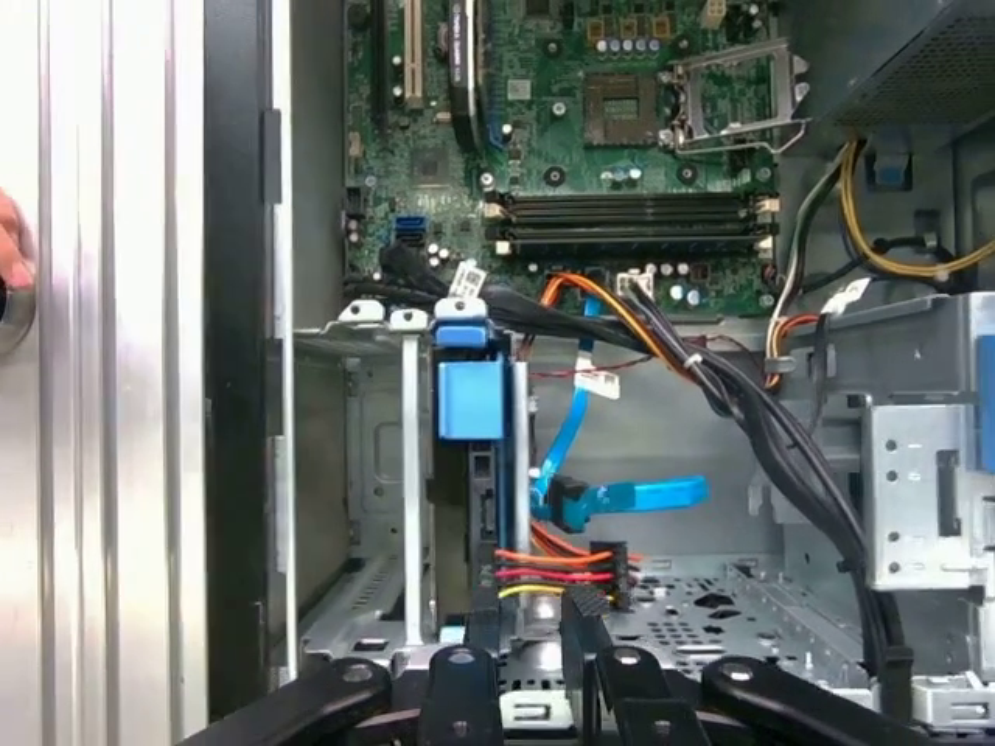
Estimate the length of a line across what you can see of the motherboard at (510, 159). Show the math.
Actual size ≈ 24.2 cm
Edges: (347, 159), (775, 159)
Size in pixels = 775 - 347 = 428 px
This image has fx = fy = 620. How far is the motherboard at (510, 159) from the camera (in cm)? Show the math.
Distance = focal length · actual size / size in pixels = 620 · 24.2 / 428 = 35.1 cm
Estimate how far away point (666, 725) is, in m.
0.09
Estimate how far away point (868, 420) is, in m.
0.20
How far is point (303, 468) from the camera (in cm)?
28.3
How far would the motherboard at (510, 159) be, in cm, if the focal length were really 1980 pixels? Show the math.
Distance = focal length · actual size / size in pixels = 1980 · 24.2 / 428 = 112.0 cm
